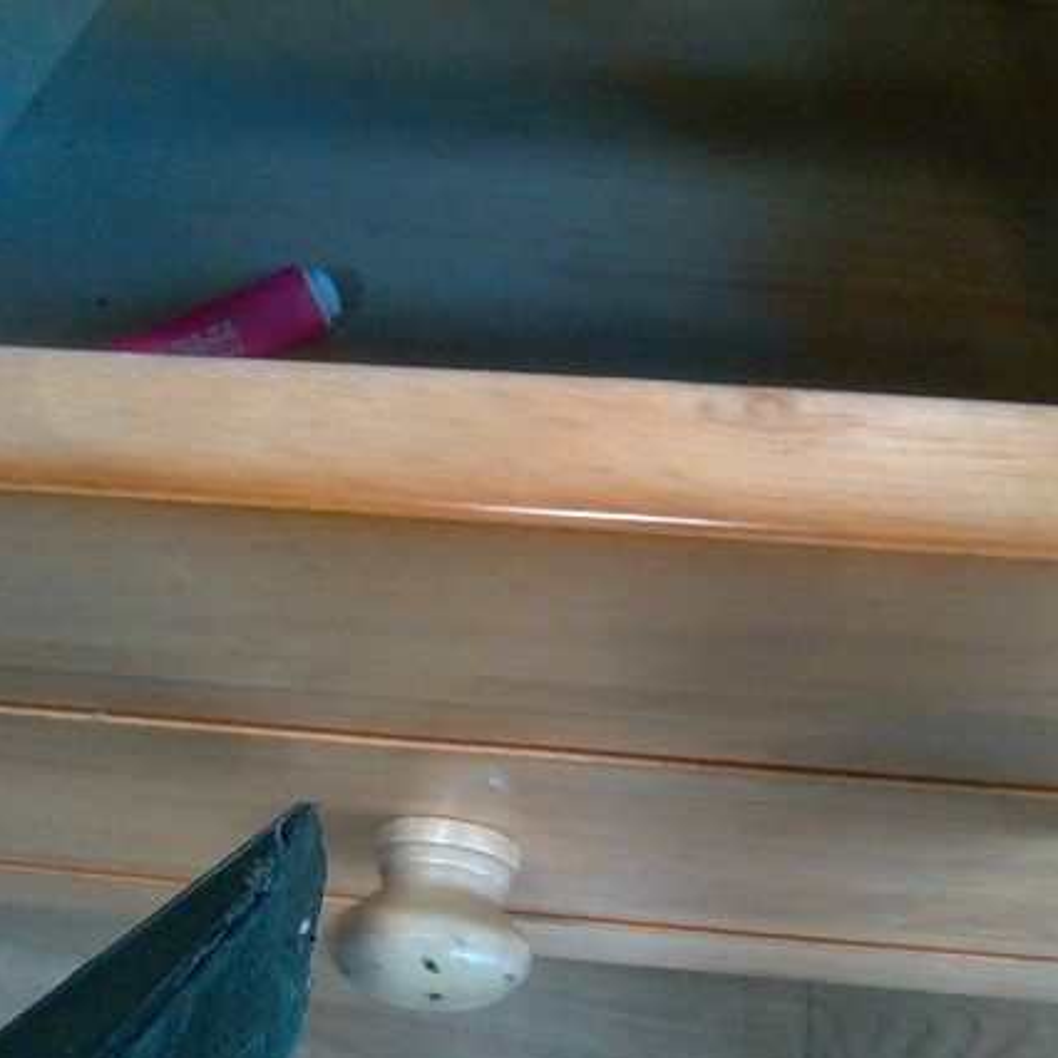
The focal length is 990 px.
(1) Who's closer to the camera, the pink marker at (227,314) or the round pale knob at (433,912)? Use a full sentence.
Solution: Of the pink marker at (227,314) and the round pale knob at (433,912), the one in front from the camera's view is the round pale knob.
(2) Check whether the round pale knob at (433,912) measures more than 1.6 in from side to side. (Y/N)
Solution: N
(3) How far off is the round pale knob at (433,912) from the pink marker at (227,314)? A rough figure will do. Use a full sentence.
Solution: The pink marker at (227,314) and the round pale knob at (433,912) sit about 7 in from each other.
